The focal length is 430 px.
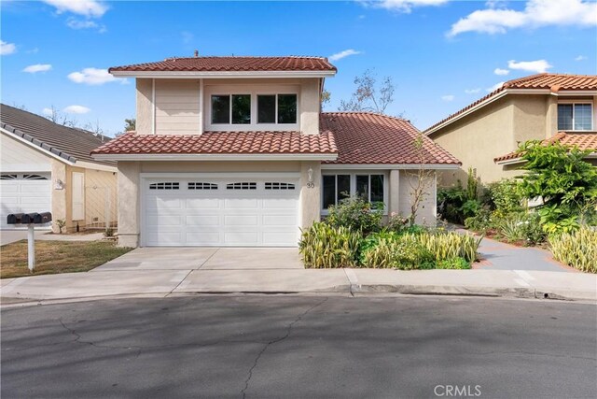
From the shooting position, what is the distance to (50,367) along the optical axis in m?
4.82

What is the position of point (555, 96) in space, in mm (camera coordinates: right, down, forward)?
(10327, -4123, 17328)

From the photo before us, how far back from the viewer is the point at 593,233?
11.4 meters

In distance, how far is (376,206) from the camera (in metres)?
15.5

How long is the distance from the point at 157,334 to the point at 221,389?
2048 millimetres

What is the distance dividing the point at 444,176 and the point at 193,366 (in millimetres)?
20065

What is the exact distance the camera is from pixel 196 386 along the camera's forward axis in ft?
14.3

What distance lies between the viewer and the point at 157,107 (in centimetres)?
1466

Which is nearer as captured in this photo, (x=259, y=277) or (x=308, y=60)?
(x=259, y=277)

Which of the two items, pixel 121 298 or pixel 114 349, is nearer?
pixel 114 349

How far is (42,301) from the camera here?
7957 mm

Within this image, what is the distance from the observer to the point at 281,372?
4684 millimetres

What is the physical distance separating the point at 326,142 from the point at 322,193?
2.74m

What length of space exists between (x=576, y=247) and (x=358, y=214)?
553 centimetres

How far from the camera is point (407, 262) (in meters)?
10.4

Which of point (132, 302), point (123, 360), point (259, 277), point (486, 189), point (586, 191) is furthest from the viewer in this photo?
point (486, 189)

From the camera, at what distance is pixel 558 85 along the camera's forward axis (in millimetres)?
17125

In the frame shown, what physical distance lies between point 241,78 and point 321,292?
8.68 m

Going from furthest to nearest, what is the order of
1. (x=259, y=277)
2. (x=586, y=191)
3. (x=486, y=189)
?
(x=486, y=189)
(x=586, y=191)
(x=259, y=277)

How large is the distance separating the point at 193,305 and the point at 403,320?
3.59 meters

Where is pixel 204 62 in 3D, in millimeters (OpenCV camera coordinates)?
(-3662, -5356, 16844)

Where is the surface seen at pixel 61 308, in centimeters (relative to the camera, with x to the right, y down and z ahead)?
(-408, 188, 741)

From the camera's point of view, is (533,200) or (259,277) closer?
(259,277)
